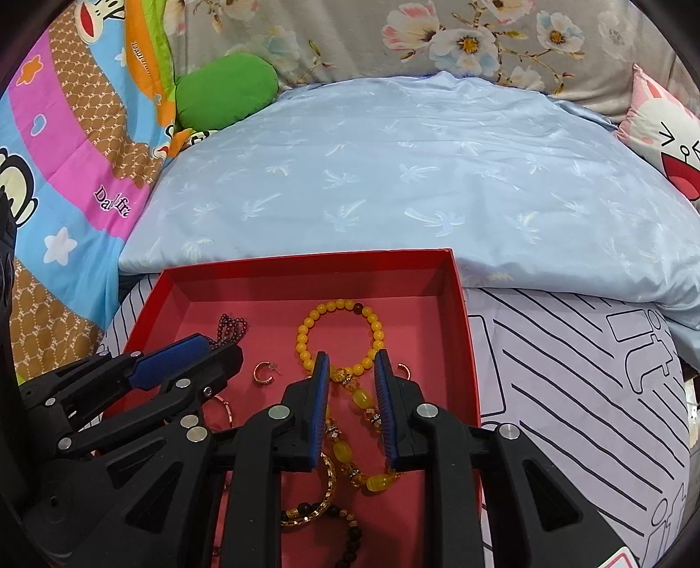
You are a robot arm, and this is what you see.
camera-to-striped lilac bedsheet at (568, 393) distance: 13.2cm
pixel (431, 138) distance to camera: 32.3cm
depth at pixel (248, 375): 18.5cm
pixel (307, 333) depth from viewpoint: 19.7cm
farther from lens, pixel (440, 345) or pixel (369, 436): Pixel (440, 345)
